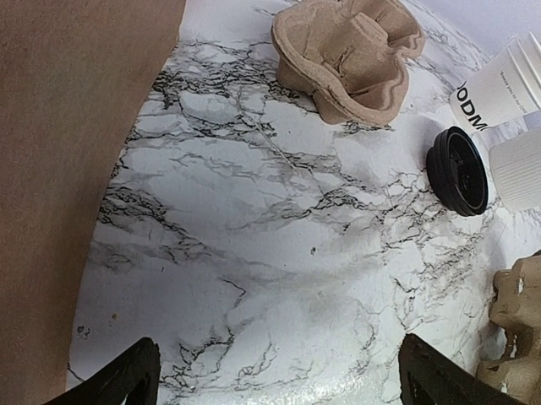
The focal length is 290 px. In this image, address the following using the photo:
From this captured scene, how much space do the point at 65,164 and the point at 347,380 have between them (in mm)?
199

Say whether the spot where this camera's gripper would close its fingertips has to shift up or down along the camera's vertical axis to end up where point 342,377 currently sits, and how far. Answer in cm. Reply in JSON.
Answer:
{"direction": "down", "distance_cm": 6.1}

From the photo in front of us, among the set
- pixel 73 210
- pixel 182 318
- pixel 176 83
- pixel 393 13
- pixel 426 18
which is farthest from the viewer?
pixel 426 18

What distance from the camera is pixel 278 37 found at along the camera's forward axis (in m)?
0.151

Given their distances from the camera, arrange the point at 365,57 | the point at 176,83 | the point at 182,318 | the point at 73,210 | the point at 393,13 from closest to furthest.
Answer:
the point at 73,210 → the point at 182,318 → the point at 176,83 → the point at 365,57 → the point at 393,13

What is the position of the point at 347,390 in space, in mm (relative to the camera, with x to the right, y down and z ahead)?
(49, 125, 164)

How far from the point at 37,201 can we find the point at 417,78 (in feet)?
1.182

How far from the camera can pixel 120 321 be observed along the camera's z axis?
126 millimetres

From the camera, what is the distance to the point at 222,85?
0.600 feet

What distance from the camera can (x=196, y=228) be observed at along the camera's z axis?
6.08 inches

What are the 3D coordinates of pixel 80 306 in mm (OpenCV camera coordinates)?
(-102, 52, 120)

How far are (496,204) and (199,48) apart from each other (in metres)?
0.387

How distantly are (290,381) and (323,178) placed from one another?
13.6 centimetres

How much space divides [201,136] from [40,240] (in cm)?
11.6

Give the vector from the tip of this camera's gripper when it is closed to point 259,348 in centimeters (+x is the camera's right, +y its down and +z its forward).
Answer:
(-1.1, 2.8, 5.8)

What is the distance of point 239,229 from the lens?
16.4 centimetres

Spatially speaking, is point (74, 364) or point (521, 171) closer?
point (74, 364)

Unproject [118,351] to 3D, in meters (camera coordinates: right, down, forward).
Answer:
(-0.083, 0.076, 0.122)

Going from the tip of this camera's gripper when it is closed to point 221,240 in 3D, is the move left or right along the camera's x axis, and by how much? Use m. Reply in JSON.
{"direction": "left", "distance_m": 0.032}

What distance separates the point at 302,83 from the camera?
18.5cm

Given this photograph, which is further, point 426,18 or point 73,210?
point 426,18

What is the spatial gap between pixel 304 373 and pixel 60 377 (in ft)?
0.459

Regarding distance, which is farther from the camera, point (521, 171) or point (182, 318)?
point (521, 171)

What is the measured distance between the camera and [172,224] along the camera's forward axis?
0.150 m

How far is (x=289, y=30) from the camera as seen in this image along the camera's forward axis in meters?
0.161

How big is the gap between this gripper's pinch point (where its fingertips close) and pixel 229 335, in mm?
63

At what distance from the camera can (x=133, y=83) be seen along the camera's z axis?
12.4 centimetres
